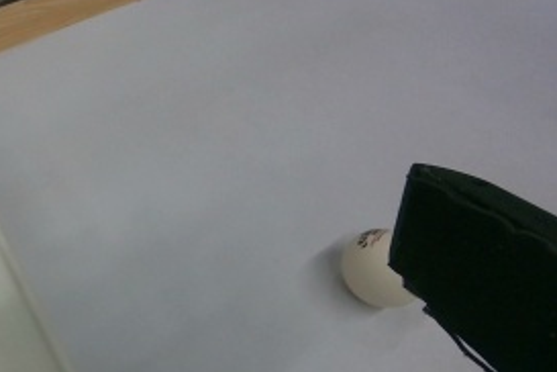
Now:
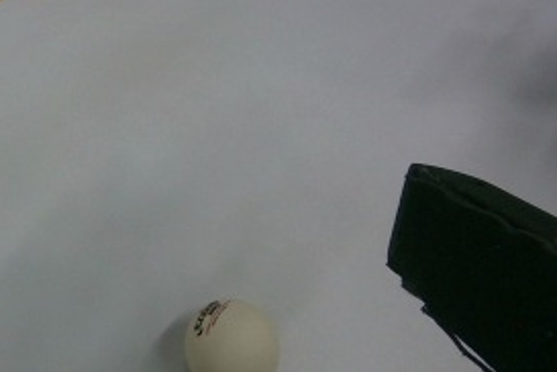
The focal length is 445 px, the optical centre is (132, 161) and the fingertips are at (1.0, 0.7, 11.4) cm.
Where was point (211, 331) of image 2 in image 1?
[375, 245]
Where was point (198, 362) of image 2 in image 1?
[356, 272]
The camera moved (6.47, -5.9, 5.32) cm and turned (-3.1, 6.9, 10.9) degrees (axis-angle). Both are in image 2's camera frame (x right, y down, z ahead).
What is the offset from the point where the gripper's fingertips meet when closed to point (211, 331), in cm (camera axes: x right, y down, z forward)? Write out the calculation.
Same point in image 1: (375, 245)
Lens distortion: small
Without the rotation = (375, 245) rotated by (3.1, -6.9, -10.9) degrees = (317, 177)
Parallax in y = 177 - 331 = -154 px
Pixels from centre = 177 - 161 = 16 px
Depth = (focal length * move down - pixels from centre * move ahead) / parallax = (445 * (-5.9) - 16 * 5.32) / (-154) = (-2625.5 - 85.12) / (-154) = -2710.62 / (-154) = 17.6 cm
Right of the camera = (x - centre x) * depth / focal length = (211 - 132) * 17.6 / 445 = 3.1 cm
Down from the camera = (y - centre y) * depth / focal length = (331 - 161) * 17.6 / 445 = 6.7 cm
Offset = (right, down, depth) - fingertips = (3.1, 6.7, 17.6) - (1.0, 0.7, 11.4) = (2.1, 6.0, 6.2) cm
If I closed now, would that point be between the fingertips? no
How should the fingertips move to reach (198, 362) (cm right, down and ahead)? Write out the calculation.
Same point in image 1: (356, 272)
Lens distortion: small
Without the rotation = (356, 272) rotated by (3.1, -6.9, -10.9) degrees = (304, 205)
Parallax in y = 205 - 362 = -157 px
Pixels from centre = 205 - 161 = 44 px
Depth = (focal length * move down - pixels from centre * move ahead) / parallax = (445 * (-5.9) - 44 * 5.32) / (-157) = (-2625.5 - 234.08) / (-157) = -2859.58 / (-157) = 18.2 cm
Right of the camera = (x - centre x) * depth / focal length = (198 - 132) * 18.2 / 445 = 2.7 cm
Down from the camera = (y - centre y) * depth / focal length = (362 - 161) * 18.2 / 445 = 8.2 cm
Offset = (right, down, depth) - fingertips = (2.7, 8.2, 18.2) - (1.0, 0.7, 11.4) = (1.7, 7.5, 6.8) cm
If I closed now, would that point be between the fingertips? no
